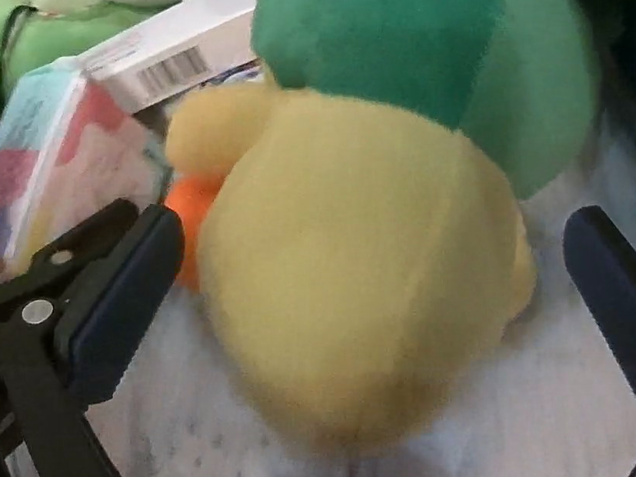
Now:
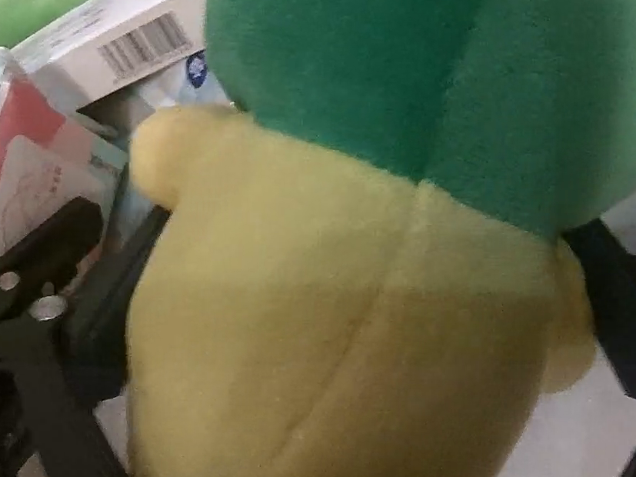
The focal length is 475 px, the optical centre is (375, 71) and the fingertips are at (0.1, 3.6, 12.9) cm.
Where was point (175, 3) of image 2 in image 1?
[200, 39]
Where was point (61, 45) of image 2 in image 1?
[103, 64]
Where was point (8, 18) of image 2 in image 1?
[45, 42]
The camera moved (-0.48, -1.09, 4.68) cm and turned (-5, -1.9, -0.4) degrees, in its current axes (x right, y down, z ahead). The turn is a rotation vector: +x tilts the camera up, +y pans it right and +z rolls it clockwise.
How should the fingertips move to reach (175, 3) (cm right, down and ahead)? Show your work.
Same point in image 1: (200, 39)
Lens distortion: too large to triangulate
Depth by eye ≈ 13.3 cm
Right of the camera ≈ -6.0 cm
Down from the camera ≈ -2.0 cm
Offset = (right, down, depth) - fingertips = (-6.0, -2.0, 13.3) - (0.1, 3.6, 12.9) = (-6.1, -5.6, 0.4) cm
Between the fingers? no
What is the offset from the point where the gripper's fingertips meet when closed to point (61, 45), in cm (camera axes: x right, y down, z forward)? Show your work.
Same point in image 1: (103, 64)
Lens distortion: too large to triangulate
Depth by eye ≈ 13.4 cm
Right of the camera ≈ -10.5 cm
Down from the camera ≈ -0.9 cm
Offset = (right, down, depth) - fingertips = (-10.5, -0.9, 13.4) - (0.1, 3.6, 12.9) = (-10.6, -4.5, 0.5) cm
Between the fingers? no
